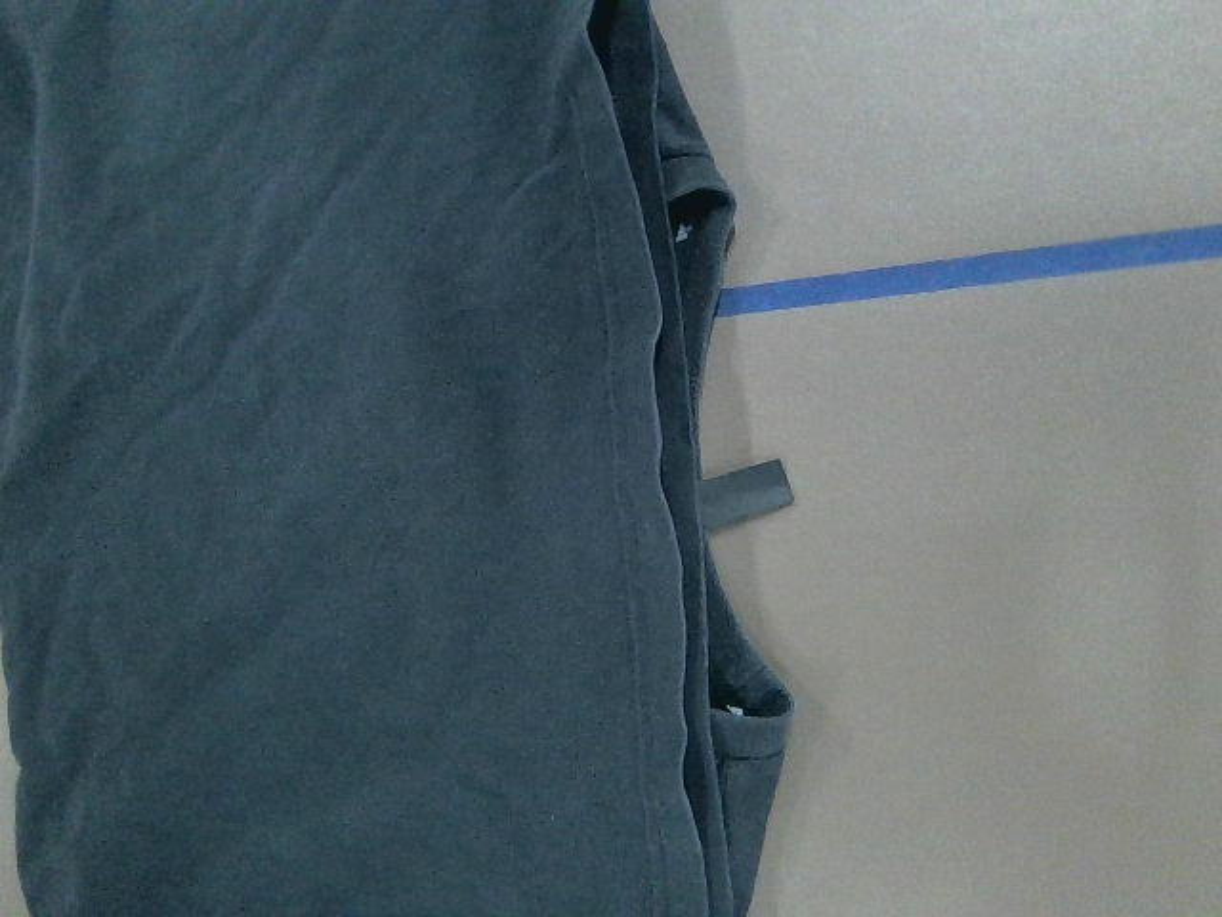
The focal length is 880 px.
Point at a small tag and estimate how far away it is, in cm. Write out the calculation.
Location: (743, 490)
Edge pixels: (702, 509), (787, 480)
Size in the image = sqrt((787 - 702)**2 + (509 - 480)**2) = 90 px
True size ~ 3.1 cm
Depth = focal length * true size / size in the image = 880 * 3.1 / 90 = 30.3 cm
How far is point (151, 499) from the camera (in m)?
0.388
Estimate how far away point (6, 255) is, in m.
0.416
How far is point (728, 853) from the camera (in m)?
0.302
